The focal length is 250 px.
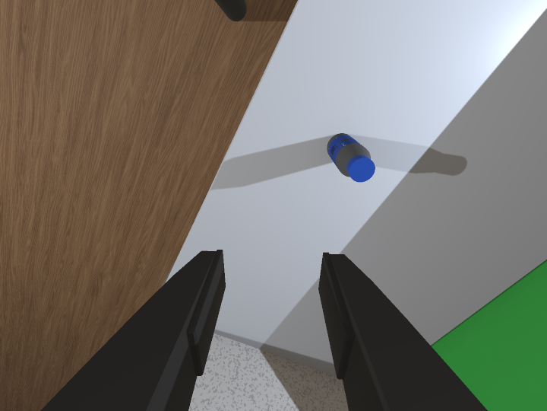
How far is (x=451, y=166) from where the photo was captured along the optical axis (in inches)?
15.76

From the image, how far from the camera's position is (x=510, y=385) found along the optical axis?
1.546ft

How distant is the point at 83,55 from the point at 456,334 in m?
1.655

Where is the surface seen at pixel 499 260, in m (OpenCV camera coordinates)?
(0.445, 0.108, 0.486)

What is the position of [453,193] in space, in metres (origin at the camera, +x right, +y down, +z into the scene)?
(0.307, -0.020, 0.422)

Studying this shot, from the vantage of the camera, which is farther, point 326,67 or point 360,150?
point 326,67

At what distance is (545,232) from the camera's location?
1.493 ft

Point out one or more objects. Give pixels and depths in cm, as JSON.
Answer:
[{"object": "bottle", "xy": [350, 157], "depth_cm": 30.0}]

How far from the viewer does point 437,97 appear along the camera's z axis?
0.354 metres

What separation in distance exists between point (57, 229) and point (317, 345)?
1.663m

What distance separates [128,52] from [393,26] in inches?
45.55

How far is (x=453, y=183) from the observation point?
0.413 metres

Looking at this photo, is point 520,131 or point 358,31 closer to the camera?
point 358,31

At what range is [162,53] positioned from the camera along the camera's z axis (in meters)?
1.061

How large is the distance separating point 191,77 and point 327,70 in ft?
3.149

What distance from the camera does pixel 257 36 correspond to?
1028 millimetres

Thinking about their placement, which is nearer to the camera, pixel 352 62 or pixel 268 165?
pixel 352 62

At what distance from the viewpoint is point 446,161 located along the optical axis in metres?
0.397
